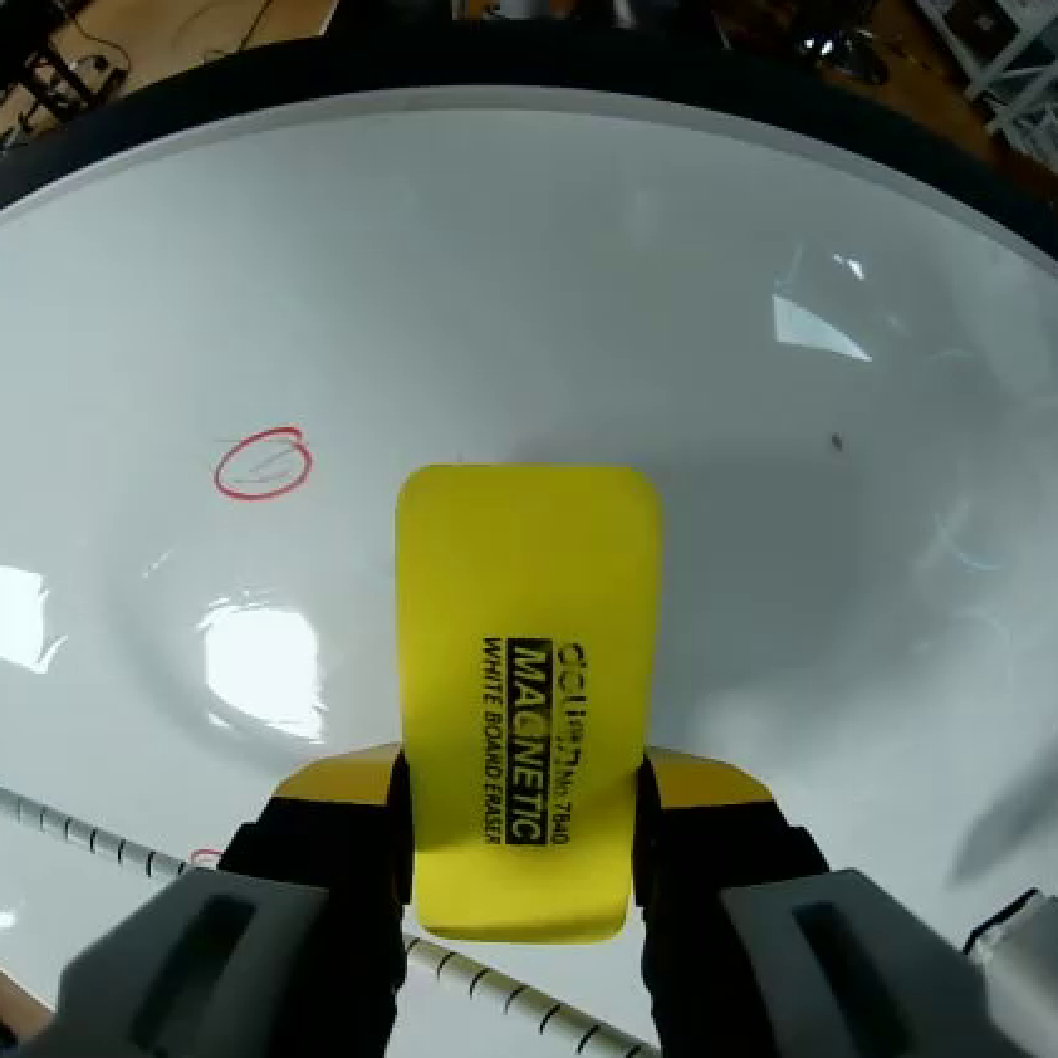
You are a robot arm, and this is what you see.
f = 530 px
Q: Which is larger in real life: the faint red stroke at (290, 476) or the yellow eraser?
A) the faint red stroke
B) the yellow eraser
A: B
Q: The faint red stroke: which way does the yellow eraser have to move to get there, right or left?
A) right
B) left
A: B
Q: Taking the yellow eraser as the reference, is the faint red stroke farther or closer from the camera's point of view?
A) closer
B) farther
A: B
